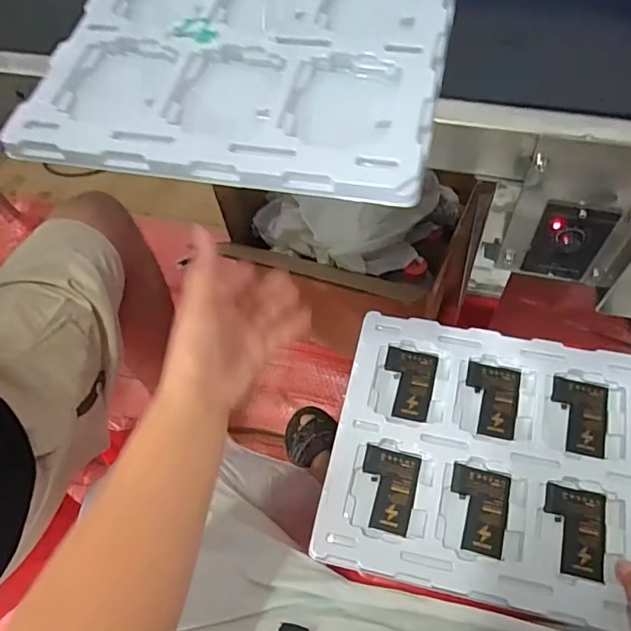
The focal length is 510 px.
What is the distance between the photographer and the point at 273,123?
38.9 cm

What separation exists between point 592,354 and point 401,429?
229 millimetres

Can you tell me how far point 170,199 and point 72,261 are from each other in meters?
0.87

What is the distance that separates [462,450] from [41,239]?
54.2cm

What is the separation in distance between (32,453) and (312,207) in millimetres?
573

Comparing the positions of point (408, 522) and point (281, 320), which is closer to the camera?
point (281, 320)

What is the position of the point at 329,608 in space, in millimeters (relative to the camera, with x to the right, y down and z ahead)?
(14, 260, 429)

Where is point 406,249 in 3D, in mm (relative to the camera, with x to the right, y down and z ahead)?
(162, -110, 882)

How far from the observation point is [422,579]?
0.46 metres

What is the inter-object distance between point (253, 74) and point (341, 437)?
0.35m

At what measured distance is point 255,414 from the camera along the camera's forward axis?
1066 millimetres

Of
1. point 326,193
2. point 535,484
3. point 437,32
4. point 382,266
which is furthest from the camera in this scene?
point 382,266

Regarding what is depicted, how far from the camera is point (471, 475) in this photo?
0.50 m

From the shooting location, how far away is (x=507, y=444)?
510mm

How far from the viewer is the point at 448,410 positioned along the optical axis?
53.5cm

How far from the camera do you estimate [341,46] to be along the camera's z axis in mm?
420

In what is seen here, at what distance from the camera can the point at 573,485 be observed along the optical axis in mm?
489

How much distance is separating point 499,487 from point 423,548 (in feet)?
0.33

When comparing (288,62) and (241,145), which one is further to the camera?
(288,62)

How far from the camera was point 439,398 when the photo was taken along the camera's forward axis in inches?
21.54

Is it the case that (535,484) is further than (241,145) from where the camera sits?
Yes

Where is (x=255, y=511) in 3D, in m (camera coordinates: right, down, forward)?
(-0.060, 0.208, 0.522)

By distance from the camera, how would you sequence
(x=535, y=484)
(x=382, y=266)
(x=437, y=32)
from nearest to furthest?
(x=437, y=32), (x=535, y=484), (x=382, y=266)
